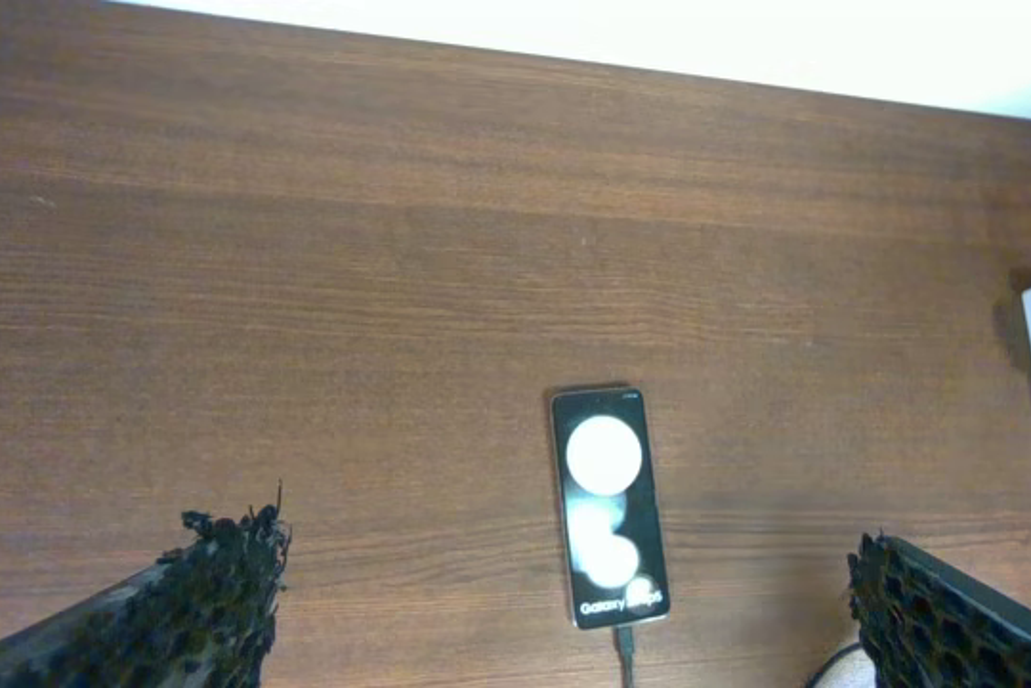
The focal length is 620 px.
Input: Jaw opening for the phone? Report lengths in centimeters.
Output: About 7.1cm.
